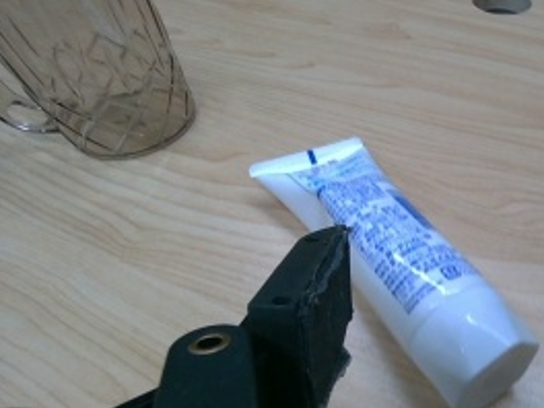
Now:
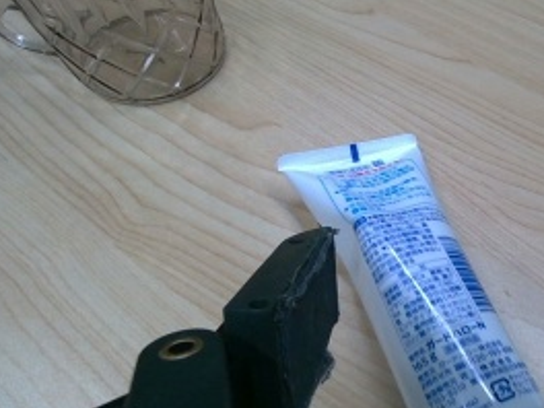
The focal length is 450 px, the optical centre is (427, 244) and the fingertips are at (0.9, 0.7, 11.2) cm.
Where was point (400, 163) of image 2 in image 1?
[352, 160]
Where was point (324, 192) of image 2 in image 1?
[291, 182]
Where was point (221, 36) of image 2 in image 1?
[190, 96]
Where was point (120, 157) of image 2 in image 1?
[116, 197]
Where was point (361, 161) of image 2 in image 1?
[318, 162]
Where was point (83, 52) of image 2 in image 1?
[81, 116]
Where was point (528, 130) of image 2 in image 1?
[453, 123]
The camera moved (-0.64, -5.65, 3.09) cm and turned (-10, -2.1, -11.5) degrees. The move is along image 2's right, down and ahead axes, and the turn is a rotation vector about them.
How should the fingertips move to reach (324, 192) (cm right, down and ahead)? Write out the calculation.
Match in image 1: (291, 182)
Lens distortion: small
With the camera's turn undone = (291, 182) rotated by (10, 2.1, 11.5) degrees = (327, 75)
Shift in y = 75 - 192 = -117 px
Pixels from centre = 75 - 244 = -169 px
Depth = (focal length * move down - pixels from centre * move ahead) / shift = (450 * (-5.65) - (-169) * 3.09) / (-117) = (-2542.5 - (-522.21)) / (-117) = -2020.29 / (-117) = 17.3 cm
Right of the camera = (x - centre x) * depth / focal length = (324 - 427) * 17.3 / 450 = -4.0 cm
Down from the camera = (y - centre y) * depth / focal length = (192 - 244) * 17.3 / 450 = -2.0 cm
From the fingertips = (right, down, depth) - fingertips = (-4.0, -2.0, 17.3) - (0.9, 0.7, 11.2) = (-4.9, -2.7, 6.1) cm
Would the fingertips close on that exact spot? no
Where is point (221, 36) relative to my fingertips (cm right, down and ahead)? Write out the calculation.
Match in image 1: (190, 96)
Lens distortion: small
With the camera's turn undone = (190, 96) rotated by (10, 2.1, 11.5) degrees = (236, -41)
Shift in y = -41 - 36 = -77 px
Pixels from centre = -41 - 244 = -285 px
Depth = (focal length * move down - pixels from centre * move ahead) / shift = (450 * (-5.65) - (-285) * 3.09) / (-77) = (-2542.5 - (-880.65)) / (-77) = -1661.85 / (-77) = 21.6 cm
Right of the camera ~ -10.0 cm
Down from the camera ~ -10.1 cm
From the fingertips = (right, down, depth) - fingertips = (-10.0, -10.1, 21.6) - (0.9, 0.7, 11.2) = (-10.9, -10.8, 10.4) cm
Would the fingertips close on that exact spot? no
